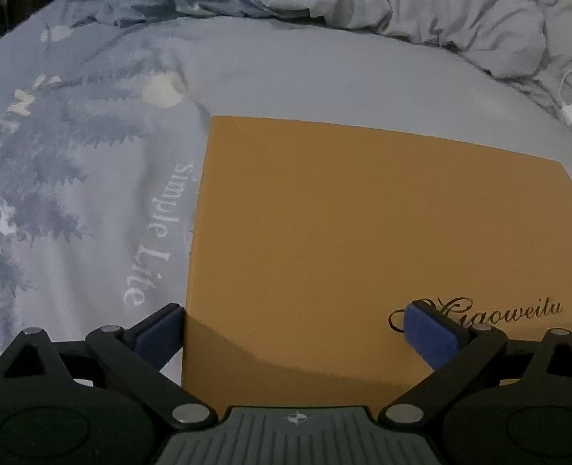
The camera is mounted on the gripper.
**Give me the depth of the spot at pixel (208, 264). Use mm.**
Its depth is about 141 millimeters.

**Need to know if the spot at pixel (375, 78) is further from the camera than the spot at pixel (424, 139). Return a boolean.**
True

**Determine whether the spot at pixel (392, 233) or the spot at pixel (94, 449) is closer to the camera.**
Closer: the spot at pixel (94, 449)

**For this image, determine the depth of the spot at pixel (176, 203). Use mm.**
324 millimeters, roughly.

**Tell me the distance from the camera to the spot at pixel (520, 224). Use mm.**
174 millimeters.

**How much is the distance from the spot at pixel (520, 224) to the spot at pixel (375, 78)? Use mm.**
I'd say 434 millimeters.

